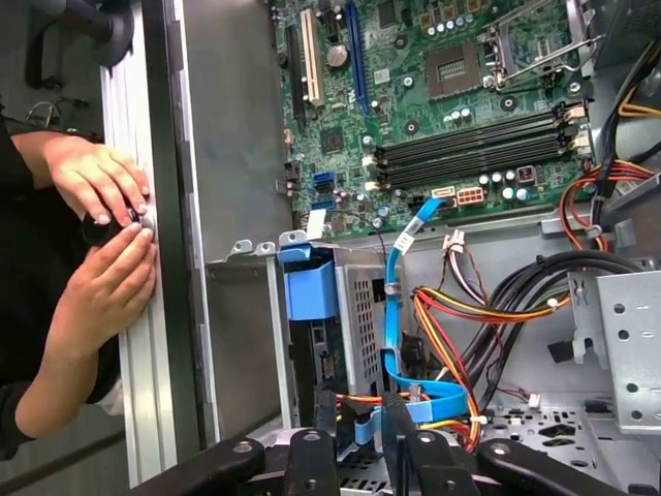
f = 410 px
How far is point (411, 270) from where the picture was taken? Give it in cm. Roughly is fine. Reply in plain English.
Answer:
I'd estimate 35cm.
How far is point (38, 460) from where the picture was taken? Give it in cm. Roughly is fine. Reply in plain English.
Answer:
I'd estimate 115cm.
How far is point (494, 182) from where the picture was taken? Give it in cm. Roughly is fine. Reply in plain English.
Answer:
I'd estimate 31cm.
How far is point (344, 347) from where the picture was taken? Give it in cm. Roughly is fine. Reply in plain English.
Answer:
I'd estimate 22cm.
How far is point (618, 311) from where the picture was taken? Give it in cm. Roughly is fine. Reply in plain English.
Answer:
I'd estimate 16cm.
How far is point (169, 76) from where the picture was taken? Give it in cm. Roughly is fine. Reply in plain English.
Answer:
I'd estimate 24cm.
does the camera sit more than 10cm from point (558, 19)
Reply YES or NO.
Answer:
YES
How distant is point (411, 270) from point (494, 182)? Give it in cm. Roughly is fine. Reply in plain English.
Answer:
Just about 10cm.
